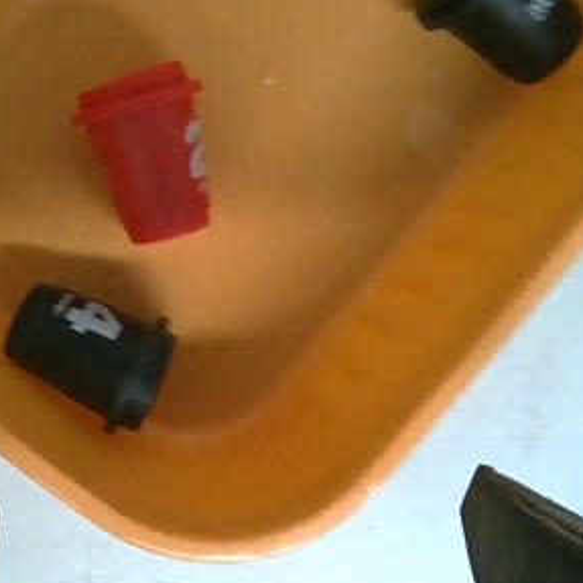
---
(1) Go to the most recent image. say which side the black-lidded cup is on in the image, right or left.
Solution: left
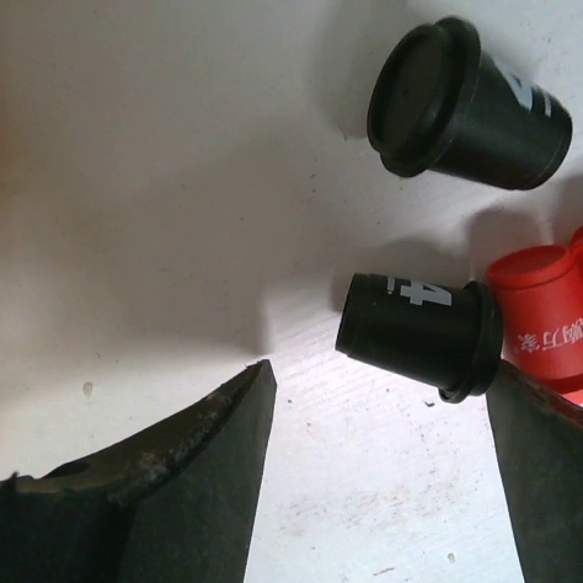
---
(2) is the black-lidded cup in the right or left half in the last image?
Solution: right
